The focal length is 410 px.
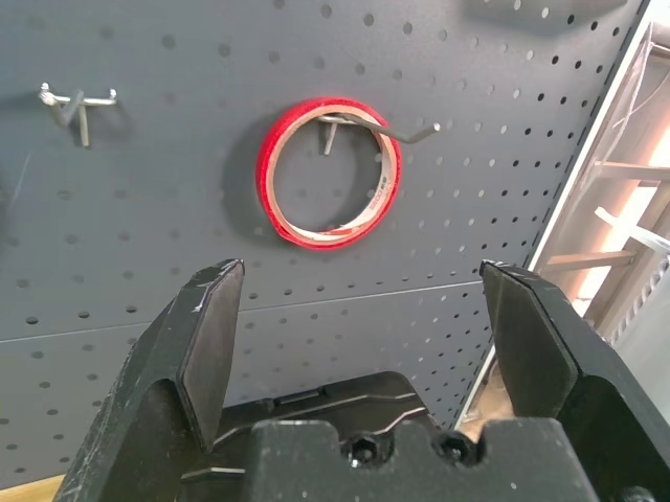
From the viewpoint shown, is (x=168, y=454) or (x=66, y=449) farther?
(x=66, y=449)

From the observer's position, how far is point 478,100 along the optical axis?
0.28 metres

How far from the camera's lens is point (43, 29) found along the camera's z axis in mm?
171

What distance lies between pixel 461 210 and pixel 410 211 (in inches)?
1.85

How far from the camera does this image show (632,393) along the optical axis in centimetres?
7.2

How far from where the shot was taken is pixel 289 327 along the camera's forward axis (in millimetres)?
306

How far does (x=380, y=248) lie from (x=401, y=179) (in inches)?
2.11

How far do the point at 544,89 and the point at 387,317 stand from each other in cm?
20.8

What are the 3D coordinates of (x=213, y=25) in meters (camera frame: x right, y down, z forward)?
(-0.056, -0.105, 0.195)

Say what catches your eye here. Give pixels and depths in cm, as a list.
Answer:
- red tape roll (330, 173): 25.7 cm

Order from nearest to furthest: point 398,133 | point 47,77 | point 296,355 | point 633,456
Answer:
point 633,456
point 47,77
point 398,133
point 296,355

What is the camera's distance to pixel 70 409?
0.26 m

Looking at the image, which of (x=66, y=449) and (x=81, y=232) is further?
(x=66, y=449)

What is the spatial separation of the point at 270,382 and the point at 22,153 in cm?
22.3

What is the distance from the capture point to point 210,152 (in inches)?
8.75

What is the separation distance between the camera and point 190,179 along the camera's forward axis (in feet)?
0.74

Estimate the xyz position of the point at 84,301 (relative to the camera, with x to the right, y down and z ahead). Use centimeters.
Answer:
(-14.0, 3.1, 23.3)

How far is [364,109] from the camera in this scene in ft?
0.78
